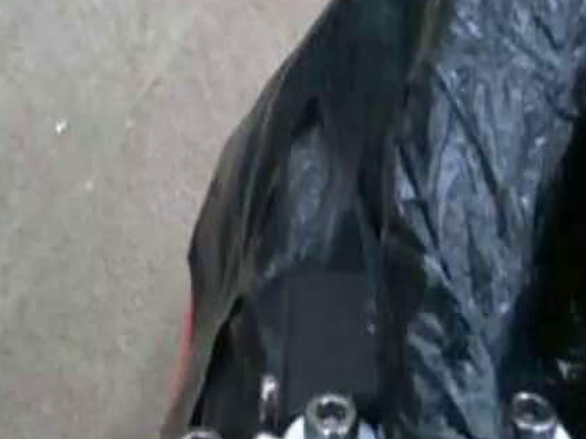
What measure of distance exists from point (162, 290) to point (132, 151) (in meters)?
0.089

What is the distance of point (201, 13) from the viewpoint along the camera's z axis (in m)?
0.605

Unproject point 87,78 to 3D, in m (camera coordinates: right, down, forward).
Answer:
(-0.157, -0.082, 0.537)

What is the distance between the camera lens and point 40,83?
1.709ft

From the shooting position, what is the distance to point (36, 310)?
45.7cm

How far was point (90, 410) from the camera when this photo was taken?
444mm

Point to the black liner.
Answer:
(435, 218)

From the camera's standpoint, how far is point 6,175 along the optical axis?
0.484 metres

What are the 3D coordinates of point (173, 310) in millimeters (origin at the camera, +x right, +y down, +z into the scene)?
(-84, 50, 491)

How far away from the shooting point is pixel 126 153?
526mm

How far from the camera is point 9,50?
52.1cm

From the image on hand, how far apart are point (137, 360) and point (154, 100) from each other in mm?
167

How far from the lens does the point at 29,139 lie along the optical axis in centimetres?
50.1
